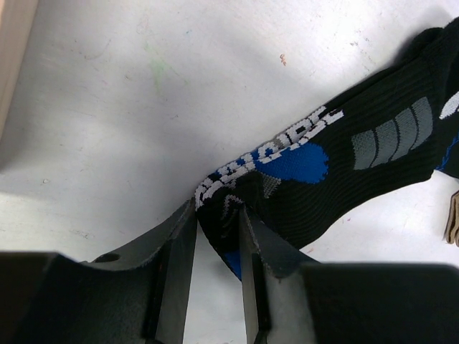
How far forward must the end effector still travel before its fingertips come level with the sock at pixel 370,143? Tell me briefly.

About 4.1 centimeters, forward only.

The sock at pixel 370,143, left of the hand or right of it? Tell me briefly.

Right, that's it.

